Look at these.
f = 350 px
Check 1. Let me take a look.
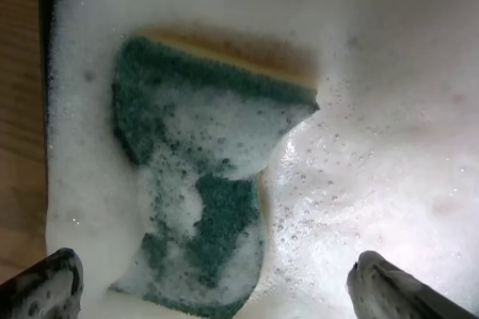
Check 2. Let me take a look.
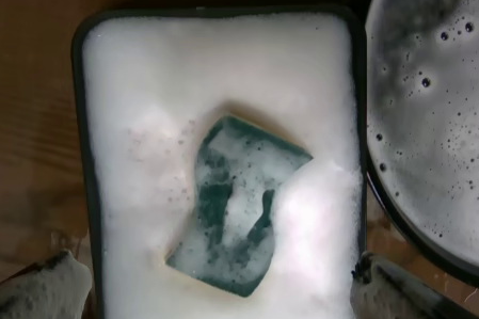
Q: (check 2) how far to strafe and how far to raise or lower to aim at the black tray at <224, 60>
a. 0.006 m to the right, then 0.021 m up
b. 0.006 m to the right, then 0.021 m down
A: a
